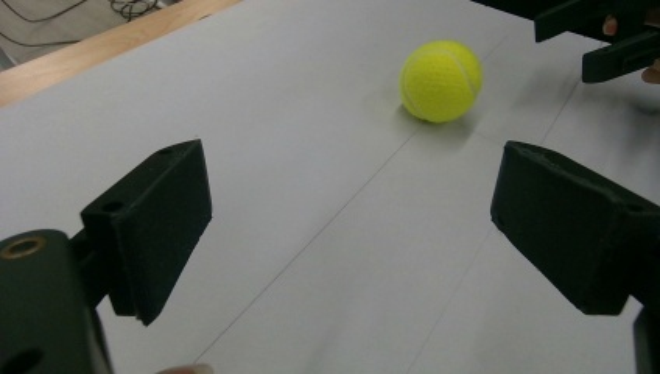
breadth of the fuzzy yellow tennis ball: 64 mm
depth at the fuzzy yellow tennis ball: 259 mm
